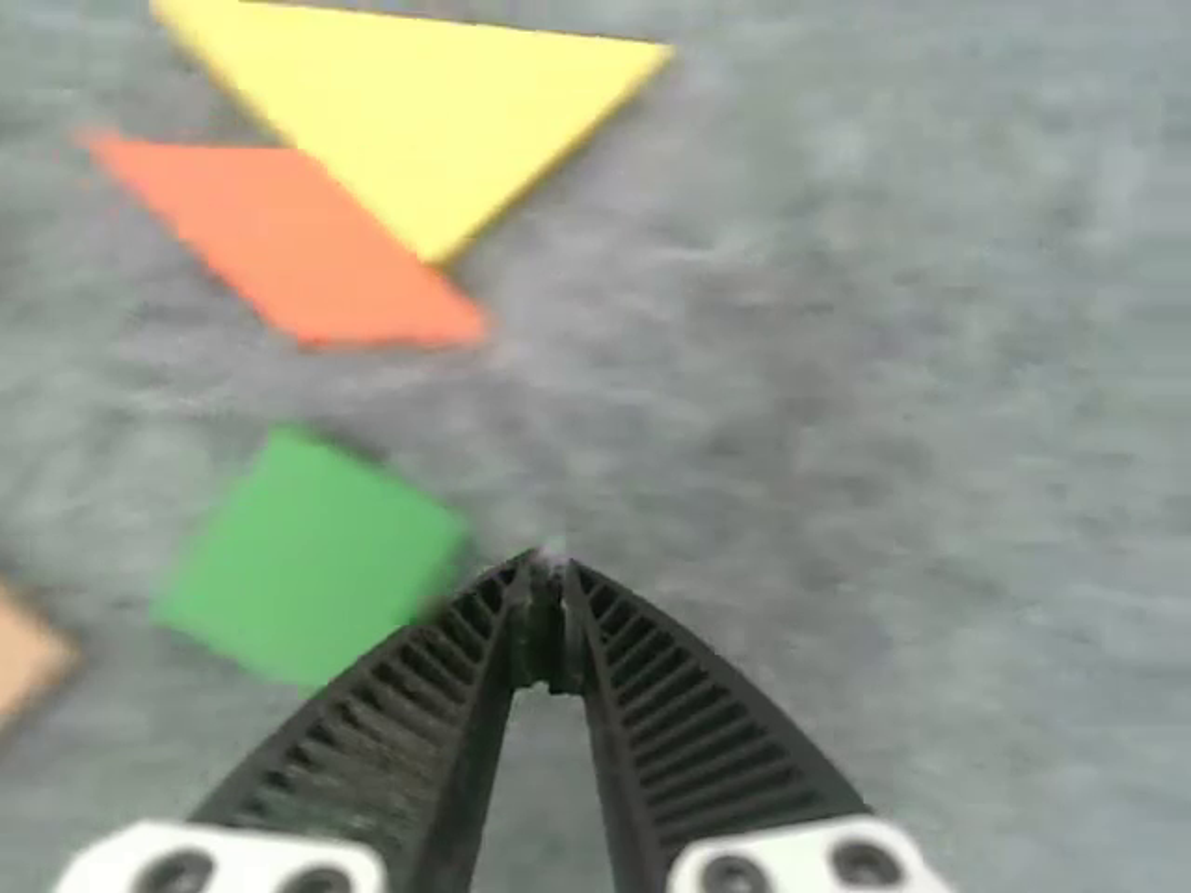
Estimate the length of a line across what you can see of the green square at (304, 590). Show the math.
Real size: about 3.5 cm
Edge pixels: (259, 672), (373, 468)
Size in pixels = sqrt((373 - 259)^2 + (672 - 468)^2) = 234 px
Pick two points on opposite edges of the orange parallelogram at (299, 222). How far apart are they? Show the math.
Real size: about 2.7 cm
Edge pixels: (236, 291), (338, 180)
Size in pixels = sqrt((338 - 236)^2 + (291 - 180)^2) = 151 px
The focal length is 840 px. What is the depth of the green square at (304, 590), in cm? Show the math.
Depth = focal length * real size / size in pixels = 840 * 3.5 / 234 = 12.6 cm
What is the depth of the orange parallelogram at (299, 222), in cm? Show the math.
Depth = focal length * real size / size in pixels = 840 * 2.7 / 151 = 15.0 cm
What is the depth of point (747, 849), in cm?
7.6
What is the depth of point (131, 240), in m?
0.144
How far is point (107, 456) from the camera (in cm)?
13.7
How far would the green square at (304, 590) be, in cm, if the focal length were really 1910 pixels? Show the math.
Depth = focal length * real size / size in pixels = 1910 * 3.5 / 234 = 28.6 cm
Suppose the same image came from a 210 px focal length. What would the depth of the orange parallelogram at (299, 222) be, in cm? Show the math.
Depth = focal length * real size / size in pixels = 210 * 2.7 / 151 = 3.8 cm
